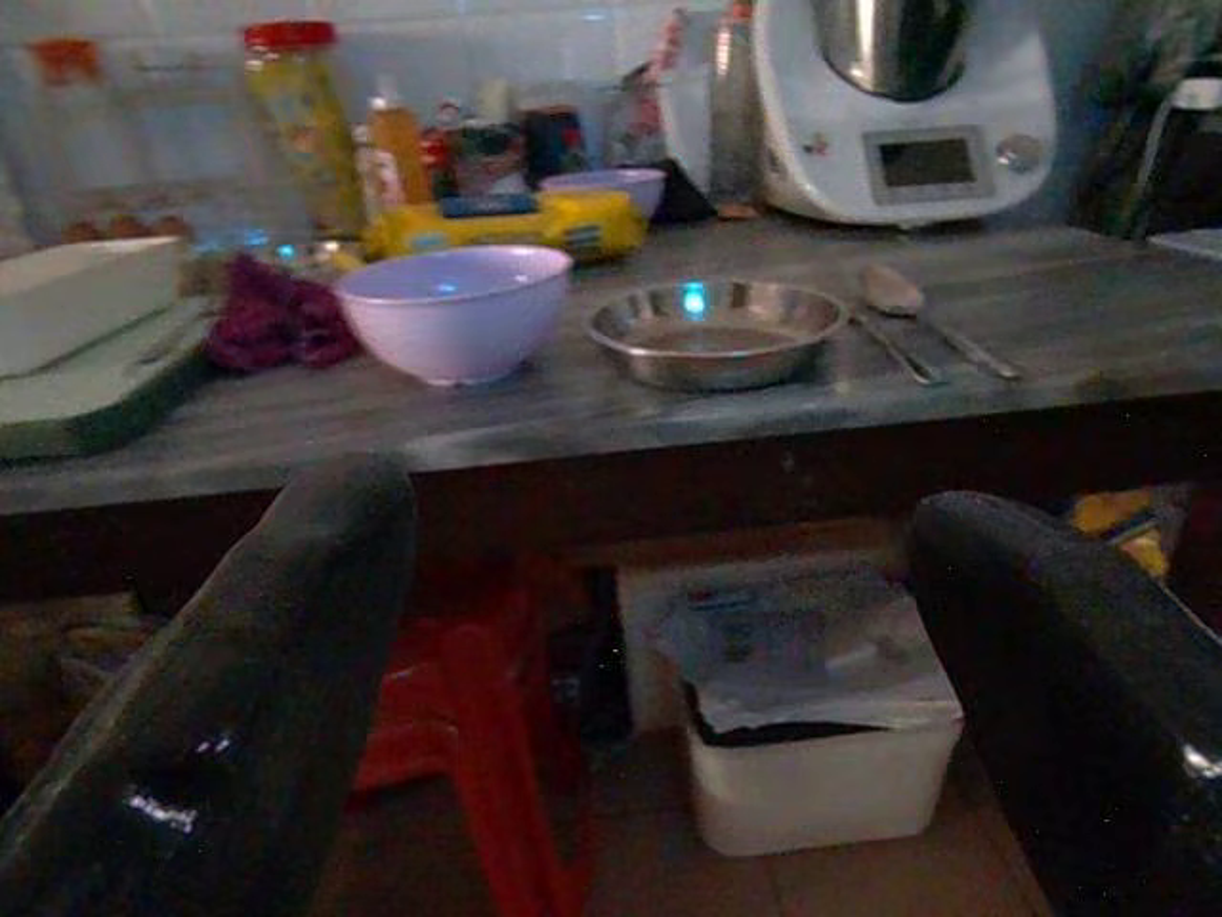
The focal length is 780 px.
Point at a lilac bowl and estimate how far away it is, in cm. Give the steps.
Location: (453, 308)
Edge pixels: (353, 331), (563, 303)
Apparent size = sqrt((563 - 353)**2 + (331 - 303)**2) = 212 px
Physical size ~ 12.1 cm
Depth = focal length * physical size / apparent size = 780 * 12.1 / 212 = 44.5 cm
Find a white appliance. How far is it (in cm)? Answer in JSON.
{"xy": [904, 106], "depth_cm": 78.2}
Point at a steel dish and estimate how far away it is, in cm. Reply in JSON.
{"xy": [715, 331], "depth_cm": 51.0}
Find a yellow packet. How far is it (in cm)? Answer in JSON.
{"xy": [506, 222], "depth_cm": 69.1}
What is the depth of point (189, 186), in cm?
89.6
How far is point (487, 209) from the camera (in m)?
0.705
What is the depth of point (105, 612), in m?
0.907
